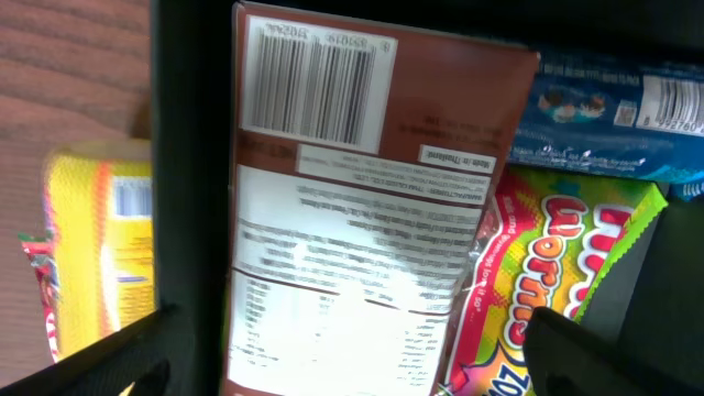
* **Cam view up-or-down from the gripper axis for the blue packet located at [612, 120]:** Up.
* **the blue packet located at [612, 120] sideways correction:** 8.3 centimeters to the right.
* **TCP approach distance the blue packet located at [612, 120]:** 4.2 centimeters.
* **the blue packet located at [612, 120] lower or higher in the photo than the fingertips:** Higher.
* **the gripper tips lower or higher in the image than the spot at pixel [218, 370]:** Higher.
